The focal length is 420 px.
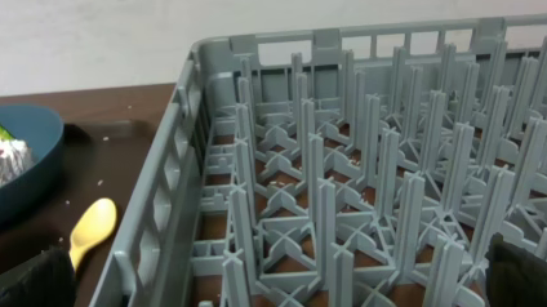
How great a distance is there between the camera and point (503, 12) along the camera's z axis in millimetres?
582

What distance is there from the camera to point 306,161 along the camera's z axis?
0.374 meters

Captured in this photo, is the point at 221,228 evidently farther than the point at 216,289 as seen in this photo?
Yes

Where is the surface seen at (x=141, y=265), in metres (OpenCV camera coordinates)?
(-0.069, 0.058, 0.220)

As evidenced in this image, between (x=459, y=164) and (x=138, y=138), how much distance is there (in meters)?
0.339

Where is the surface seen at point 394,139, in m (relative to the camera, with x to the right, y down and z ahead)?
(0.085, -0.010, 0.294)

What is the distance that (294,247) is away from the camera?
0.305m

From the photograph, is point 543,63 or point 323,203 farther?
point 543,63

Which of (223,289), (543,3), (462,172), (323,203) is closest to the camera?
(323,203)

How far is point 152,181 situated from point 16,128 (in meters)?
0.305

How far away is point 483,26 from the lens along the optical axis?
46.5 centimetres

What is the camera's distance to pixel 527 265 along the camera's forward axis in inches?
3.31

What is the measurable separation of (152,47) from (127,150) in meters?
0.193

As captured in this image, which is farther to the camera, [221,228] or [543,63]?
[543,63]

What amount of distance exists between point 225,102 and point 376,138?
205 mm

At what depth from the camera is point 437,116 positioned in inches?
13.79

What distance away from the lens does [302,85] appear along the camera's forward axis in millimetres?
459

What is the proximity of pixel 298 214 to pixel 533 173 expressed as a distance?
0.188 meters

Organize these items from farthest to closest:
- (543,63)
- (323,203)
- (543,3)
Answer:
(543,3) > (543,63) > (323,203)

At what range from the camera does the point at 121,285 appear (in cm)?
20.4

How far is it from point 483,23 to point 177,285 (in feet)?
1.390

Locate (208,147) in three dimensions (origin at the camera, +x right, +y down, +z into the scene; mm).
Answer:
(-66, -6, 425)

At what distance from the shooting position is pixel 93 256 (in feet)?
1.078
